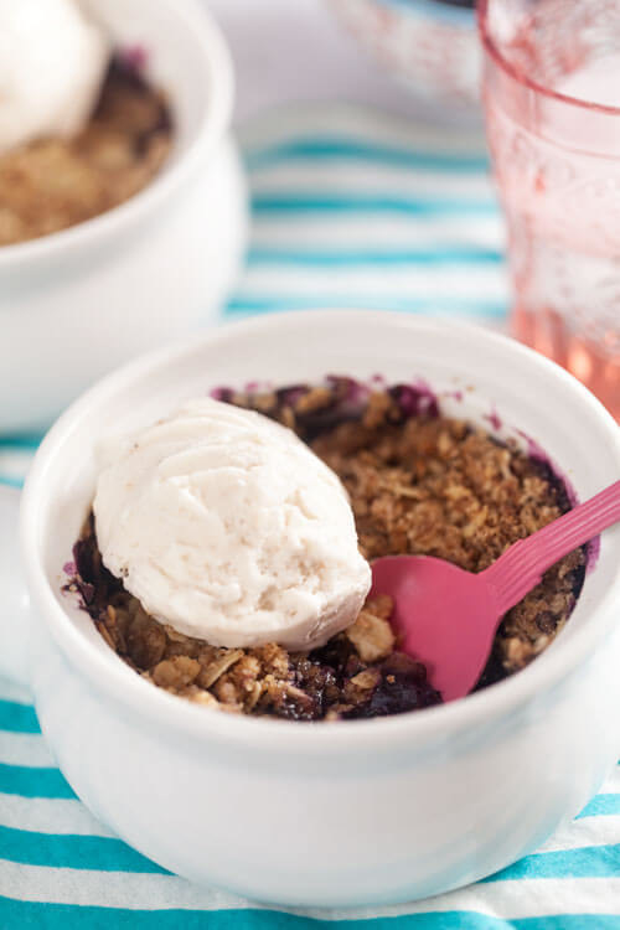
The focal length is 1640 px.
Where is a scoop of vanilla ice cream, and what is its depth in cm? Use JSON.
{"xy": [230, 530], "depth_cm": 32.3}
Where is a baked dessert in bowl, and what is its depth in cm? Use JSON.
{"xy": [303, 543], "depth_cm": 32.4}
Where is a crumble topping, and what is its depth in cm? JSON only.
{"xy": [392, 516], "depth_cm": 35.3}
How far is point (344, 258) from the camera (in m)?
0.48
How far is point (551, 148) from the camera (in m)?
0.39
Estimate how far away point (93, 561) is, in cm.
33.8
